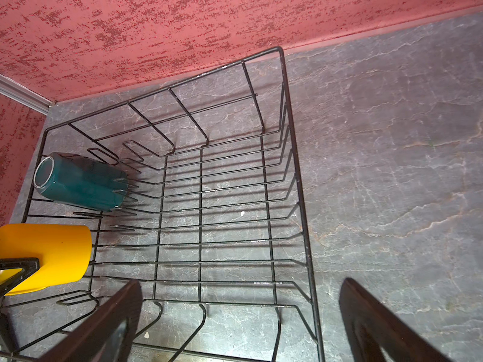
Hit the teal mug at (75,180) from its right side, as seen in the image: would it move toward the picture's middle? -> no
Trimming the image upward from its lower edge, which of the yellow mug at (61,244) or the teal mug at (75,180) is the last to be trimmed off? -> the teal mug
Would the teal mug at (75,180) have to move leftward in the picture to reach its centre? -> no
Which way should the yellow mug at (61,244) be pushed to move it toward the middle of the photo, left or right? -> right
Stitching this image onto the right end of a panorama, would the yellow mug at (61,244) sit nearer the stitch line than the far edge? -> yes
